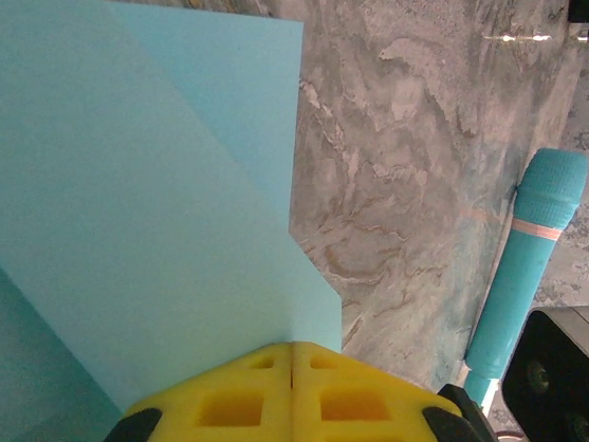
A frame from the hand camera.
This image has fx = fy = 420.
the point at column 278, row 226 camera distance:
77mm
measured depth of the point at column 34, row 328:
59mm
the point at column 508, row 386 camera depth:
143mm
